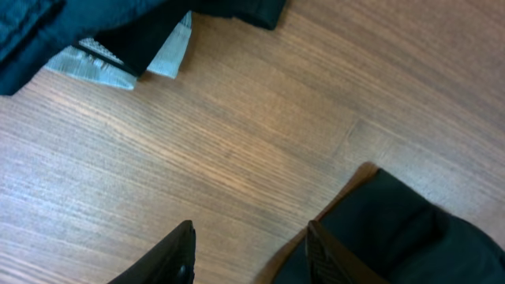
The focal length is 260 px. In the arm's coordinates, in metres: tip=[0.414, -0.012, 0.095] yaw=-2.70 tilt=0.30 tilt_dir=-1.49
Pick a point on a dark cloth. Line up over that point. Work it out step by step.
Dark cloth: pixel (420, 245)
Where the gripper would land: (236, 162)
Offset right in the image: about 0.158 m
Offset up in the image: about -0.075 m
Image right, in the arm's axes = (cos(yaw), sin(yaw)) = (cos(-2.70), sin(-2.70)) = (-0.904, -0.427)
Image up, in the arm's axes = (-sin(yaw), cos(yaw)) = (0.427, -0.904)
Move = offset right * image right + offset up * image up = 0.158 * (-0.904, -0.427) + (-0.075) * (0.427, -0.904) = (-0.175, 0.000) m
Target = tip + move = (0.414, -0.012) + (-0.175, 0.000) = (0.239, -0.012) m
Length of the move = sqrt((-0.175)^2 + 0.000^2) = 0.175 m
Lined up before moving (within 0.02 m)? 0.175 >= 0.02, so no
